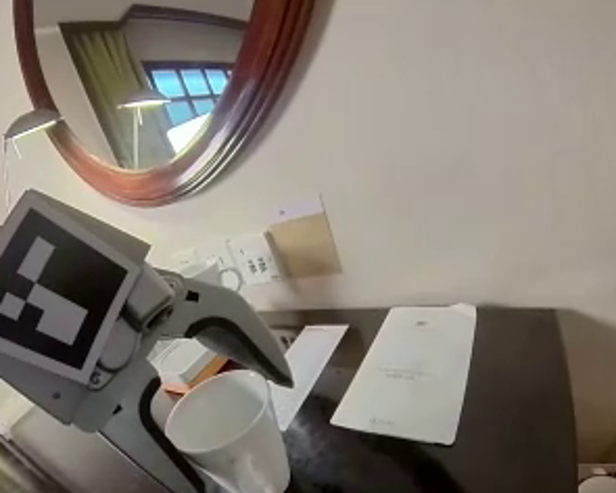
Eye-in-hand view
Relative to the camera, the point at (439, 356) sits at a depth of 31.1 cm.
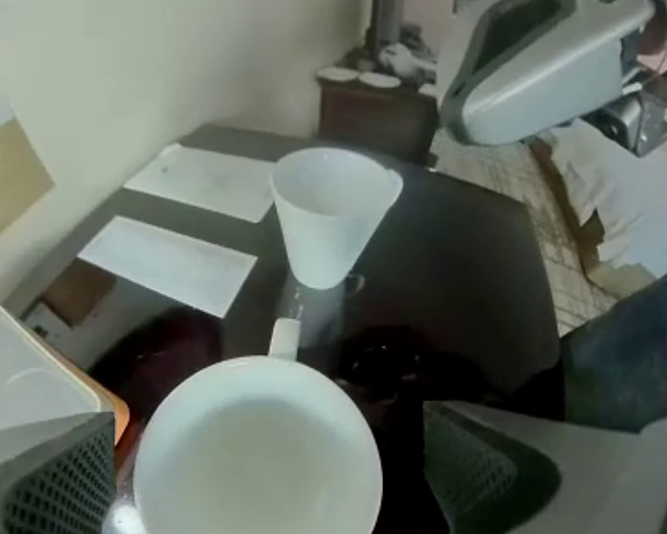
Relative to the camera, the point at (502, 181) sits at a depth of 197.8 cm.
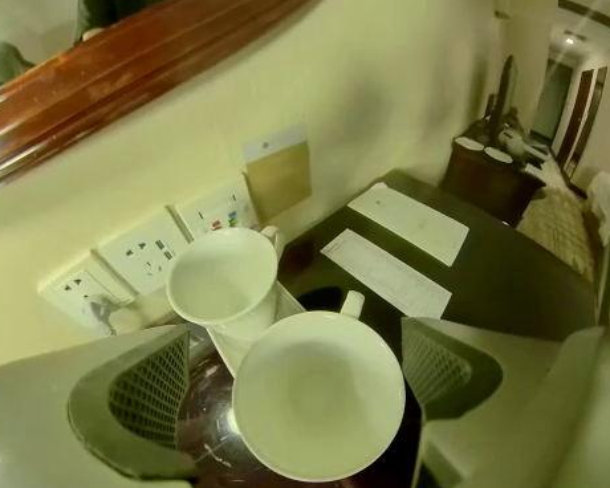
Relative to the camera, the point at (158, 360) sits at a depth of 6.7 cm.
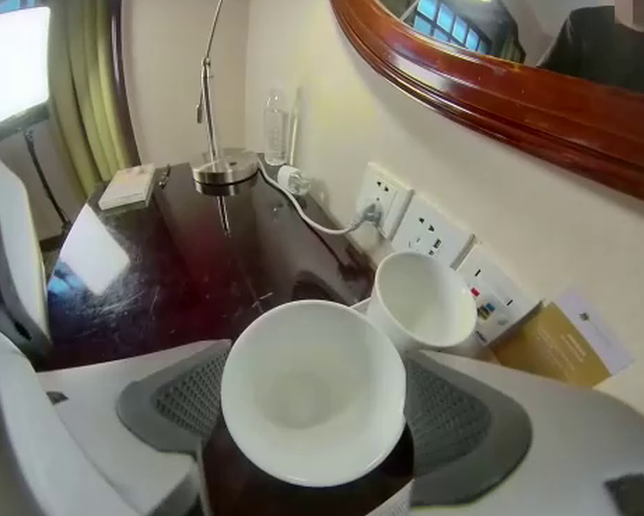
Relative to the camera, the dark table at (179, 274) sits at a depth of 28.1 cm.
